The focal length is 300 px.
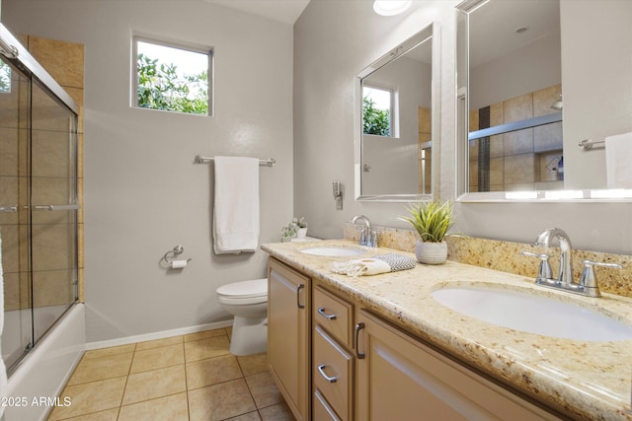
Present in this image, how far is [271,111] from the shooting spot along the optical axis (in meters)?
2.75

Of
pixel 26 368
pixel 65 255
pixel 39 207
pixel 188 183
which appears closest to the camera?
pixel 26 368

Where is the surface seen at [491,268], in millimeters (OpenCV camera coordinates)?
(620, 206, 1053)

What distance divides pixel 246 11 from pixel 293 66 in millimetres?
595

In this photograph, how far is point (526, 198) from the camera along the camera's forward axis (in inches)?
38.7

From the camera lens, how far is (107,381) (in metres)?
1.79

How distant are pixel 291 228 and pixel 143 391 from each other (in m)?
1.40

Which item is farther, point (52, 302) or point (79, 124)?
point (79, 124)

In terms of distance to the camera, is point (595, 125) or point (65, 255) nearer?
point (595, 125)

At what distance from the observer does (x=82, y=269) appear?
2135mm

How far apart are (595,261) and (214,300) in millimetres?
2467

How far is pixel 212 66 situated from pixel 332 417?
265 centimetres

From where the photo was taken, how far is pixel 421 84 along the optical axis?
1.43 metres

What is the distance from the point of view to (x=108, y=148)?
2205 mm

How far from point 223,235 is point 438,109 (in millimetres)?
1880

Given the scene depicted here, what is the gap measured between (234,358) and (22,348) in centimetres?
111

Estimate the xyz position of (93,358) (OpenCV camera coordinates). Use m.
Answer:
(-1.53, 1.02, 2.05)

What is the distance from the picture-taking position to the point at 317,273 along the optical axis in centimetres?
105

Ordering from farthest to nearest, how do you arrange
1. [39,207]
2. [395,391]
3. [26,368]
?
1. [39,207]
2. [26,368]
3. [395,391]

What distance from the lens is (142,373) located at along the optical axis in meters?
1.87

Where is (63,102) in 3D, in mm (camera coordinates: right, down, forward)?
(-1584, -682, 1867)

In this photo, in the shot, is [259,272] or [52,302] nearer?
[52,302]

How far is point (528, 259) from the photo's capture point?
943 millimetres
